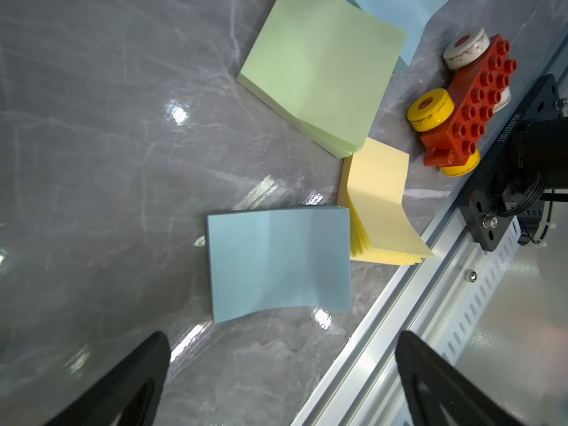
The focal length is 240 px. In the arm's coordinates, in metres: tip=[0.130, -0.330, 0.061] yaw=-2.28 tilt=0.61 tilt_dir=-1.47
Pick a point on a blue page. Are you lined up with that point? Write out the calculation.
Blue page: at (278, 253)
Spot straight below the gripper: (253, 305)
Gap right in the picture: about 0.013 m
Gap up in the picture: about 0.026 m
Picture right, in the arm's axes = (cos(yaw), sin(yaw)) = (cos(-2.28), sin(-2.28)) = (-0.651, -0.759)
Picture up, in the arm's axes = (-sin(yaw), cos(yaw)) = (0.759, -0.651)
Move = gap right * picture right + gap up * picture up = 0.013 * (-0.651, -0.759) + 0.026 * (0.759, -0.651) = (0.011, -0.027) m
Goal = tip + move = (0.130, -0.330) + (0.011, -0.027) = (0.141, -0.357) m
Length of the move = sqrt(0.011^2 + (-0.027)^2) = 0.029 m
Lined up (within 0.02 m)? 0.029 >= 0.02, so no
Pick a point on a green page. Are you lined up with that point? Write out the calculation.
Green page: at (323, 55)
Spot straight below the gripper: (253, 305)
Gap right in the picture: about 0.040 m
Gap up in the picture: about 0.131 m
Picture right, in the arm's axes = (cos(yaw), sin(yaw)) = (cos(-2.28), sin(-2.28)) = (-0.651, -0.759)
Picture up, in the arm's axes = (-sin(yaw), cos(yaw)) = (0.759, -0.651)
Move = gap right * picture right + gap up * picture up = 0.040 * (-0.651, -0.759) + 0.131 * (0.759, -0.651) = (0.073, -0.116) m
Goal = tip + move = (0.130, -0.330) + (0.073, -0.116) = (0.203, -0.446) m
Length of the move = sqrt(0.073^2 + (-0.116)^2) = 0.137 m
Lined up (within 0.02 m)? 0.137 >= 0.02, so no
